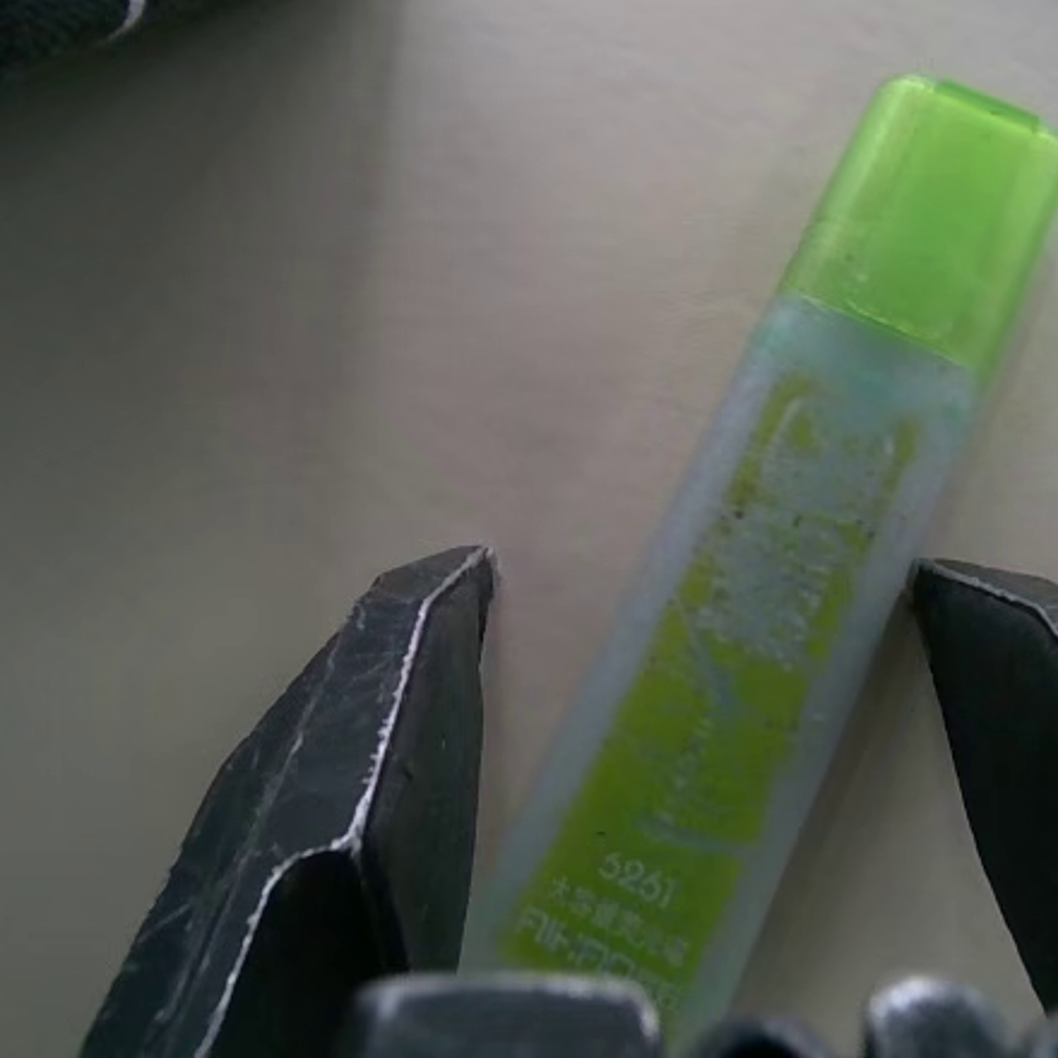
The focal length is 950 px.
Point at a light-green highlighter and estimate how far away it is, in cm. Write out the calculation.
Position in the image: (801, 602)
Opposite edges: (673, 502), (896, 599)
Size in pixels = √((896 − 673)² + (599 − 502)²) = 243 px
Real size ≈ 2.4 cm
Distance = focal length × real size ÷ size in pixels = 950 × 2.4 ÷ 243 = 9.4 cm
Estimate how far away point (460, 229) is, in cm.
12.2
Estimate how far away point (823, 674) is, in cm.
9.1
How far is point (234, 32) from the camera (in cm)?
12.9
